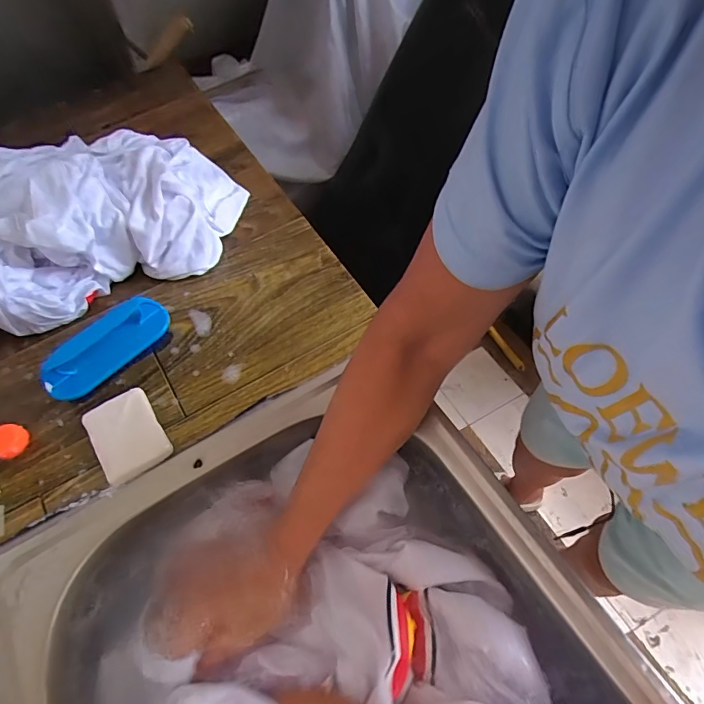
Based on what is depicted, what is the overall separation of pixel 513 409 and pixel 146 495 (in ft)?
3.648

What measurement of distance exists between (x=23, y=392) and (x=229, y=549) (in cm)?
26.9

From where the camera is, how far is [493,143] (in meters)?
0.219

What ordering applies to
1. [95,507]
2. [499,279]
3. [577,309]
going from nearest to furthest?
[577,309], [499,279], [95,507]

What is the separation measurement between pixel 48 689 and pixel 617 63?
1.616ft

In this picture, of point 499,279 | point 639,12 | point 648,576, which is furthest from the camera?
point 648,576

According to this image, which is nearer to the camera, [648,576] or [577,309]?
[577,309]

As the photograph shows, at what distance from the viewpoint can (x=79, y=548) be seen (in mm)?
350

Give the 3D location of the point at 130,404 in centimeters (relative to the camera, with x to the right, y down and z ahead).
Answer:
(-20.4, 5.1, 40.5)

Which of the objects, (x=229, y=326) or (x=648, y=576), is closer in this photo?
(x=229, y=326)

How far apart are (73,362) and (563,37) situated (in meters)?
0.429

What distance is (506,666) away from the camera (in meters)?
0.305

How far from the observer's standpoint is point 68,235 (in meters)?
0.451

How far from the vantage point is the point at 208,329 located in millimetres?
468

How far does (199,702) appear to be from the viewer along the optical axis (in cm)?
29.5

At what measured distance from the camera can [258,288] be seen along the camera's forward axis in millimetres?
495

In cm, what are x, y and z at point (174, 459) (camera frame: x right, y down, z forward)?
(-15.8, 9.7, 38.5)

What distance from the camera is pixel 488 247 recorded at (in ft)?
0.841

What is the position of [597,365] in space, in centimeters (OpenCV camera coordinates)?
(12.8, 0.8, 23.6)

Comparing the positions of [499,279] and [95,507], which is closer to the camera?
[499,279]

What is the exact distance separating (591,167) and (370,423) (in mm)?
219

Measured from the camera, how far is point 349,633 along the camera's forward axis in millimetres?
328

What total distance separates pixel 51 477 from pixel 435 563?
13.61 inches
